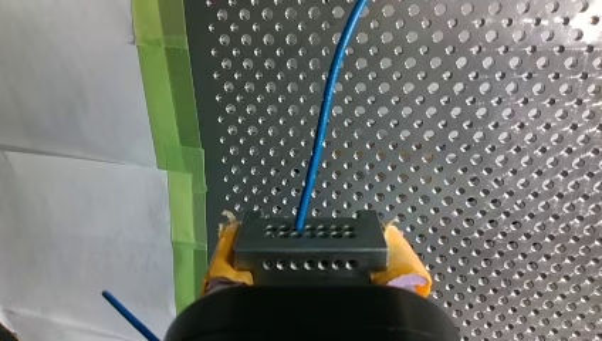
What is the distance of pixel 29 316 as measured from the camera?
0.59 metres

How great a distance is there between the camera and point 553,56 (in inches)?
13.04

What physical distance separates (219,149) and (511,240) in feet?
0.94

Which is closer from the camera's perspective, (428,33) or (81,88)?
(428,33)

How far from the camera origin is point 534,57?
334 millimetres

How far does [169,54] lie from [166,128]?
70 mm

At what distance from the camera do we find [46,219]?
504 mm

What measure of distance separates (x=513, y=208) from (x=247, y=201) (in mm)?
247

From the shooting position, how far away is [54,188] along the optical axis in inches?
18.88

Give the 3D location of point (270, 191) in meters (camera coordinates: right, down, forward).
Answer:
(-0.032, 0.008, 0.421)

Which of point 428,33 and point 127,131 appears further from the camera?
point 127,131

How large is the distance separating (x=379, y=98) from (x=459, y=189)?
0.11 metres

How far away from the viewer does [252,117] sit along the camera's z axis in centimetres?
39.7

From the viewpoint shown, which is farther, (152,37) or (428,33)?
(152,37)

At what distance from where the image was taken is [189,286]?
485 mm

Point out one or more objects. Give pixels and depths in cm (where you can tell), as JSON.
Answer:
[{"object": "white sheet", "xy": [73, 176], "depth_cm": 46.7}, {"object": "connector", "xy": [310, 242]}, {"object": "perforated desk", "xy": [499, 142], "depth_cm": 36.2}, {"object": "blue cable", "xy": [323, 128]}]

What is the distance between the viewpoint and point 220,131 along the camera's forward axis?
1.341 feet

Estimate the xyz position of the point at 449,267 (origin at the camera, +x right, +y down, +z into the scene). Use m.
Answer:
(0.142, 0.083, 0.415)
